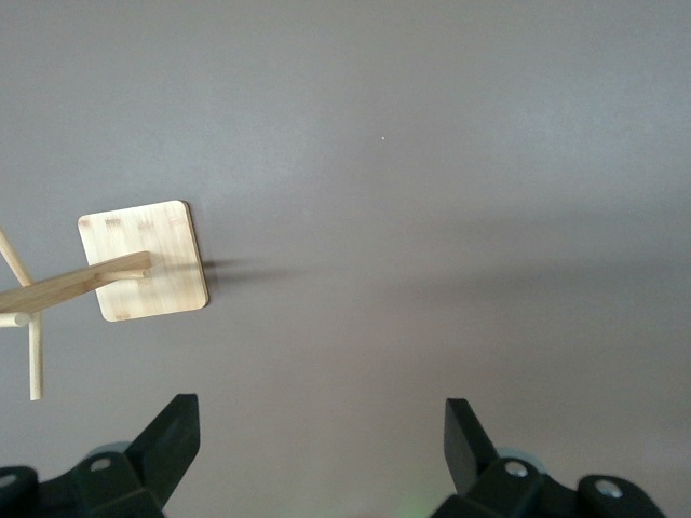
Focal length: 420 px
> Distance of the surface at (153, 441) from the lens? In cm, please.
12.0cm.
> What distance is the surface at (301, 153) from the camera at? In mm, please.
581mm.
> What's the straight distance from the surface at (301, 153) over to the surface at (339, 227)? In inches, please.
4.5in.
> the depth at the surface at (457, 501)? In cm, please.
8.8cm.
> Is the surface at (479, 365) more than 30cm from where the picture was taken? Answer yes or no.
Yes.
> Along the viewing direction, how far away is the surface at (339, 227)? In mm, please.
599mm.
